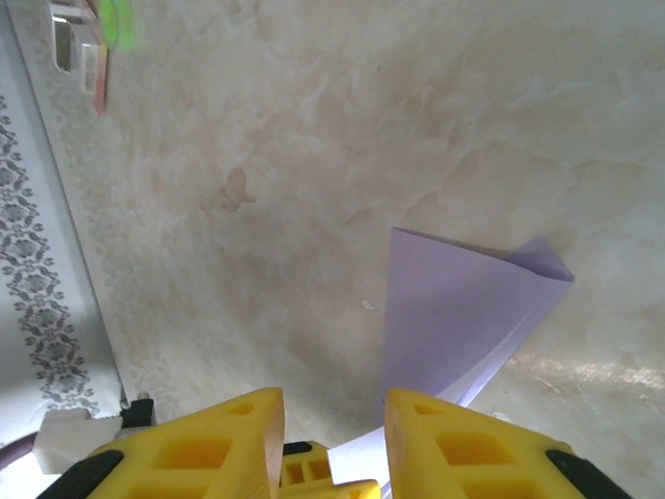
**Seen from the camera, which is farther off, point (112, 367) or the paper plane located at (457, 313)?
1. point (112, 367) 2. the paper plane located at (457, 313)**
1

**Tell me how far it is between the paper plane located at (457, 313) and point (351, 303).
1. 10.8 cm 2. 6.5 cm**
2

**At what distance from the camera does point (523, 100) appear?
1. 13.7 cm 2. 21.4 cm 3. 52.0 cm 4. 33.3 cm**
1

